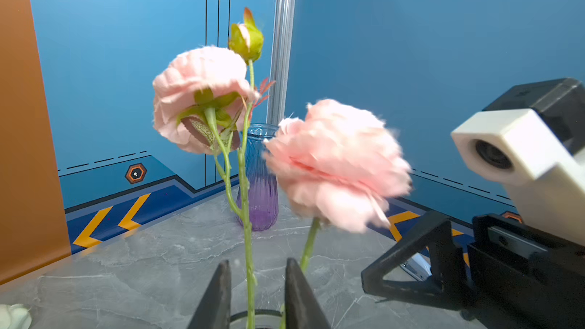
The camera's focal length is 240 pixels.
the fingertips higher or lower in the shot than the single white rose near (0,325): Higher.
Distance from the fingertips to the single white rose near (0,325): 43.5 cm.
